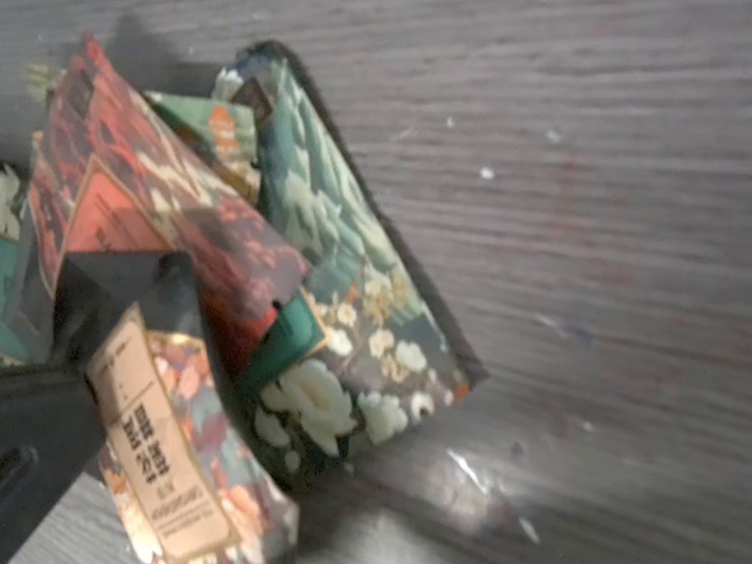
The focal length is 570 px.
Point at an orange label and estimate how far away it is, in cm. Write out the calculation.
Location: (165, 477)
Opposite edges: (107, 339), (200, 555)
Span in the image = √((200 - 107)² + (555 - 339)²) = 235 px
True span ≈ 4.7 cm
Distance = focal length × true span / span in the image = 570 × 4.7 / 235 = 11.4 cm
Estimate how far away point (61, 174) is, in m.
0.134
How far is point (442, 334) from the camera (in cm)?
10.5
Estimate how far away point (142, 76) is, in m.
0.140
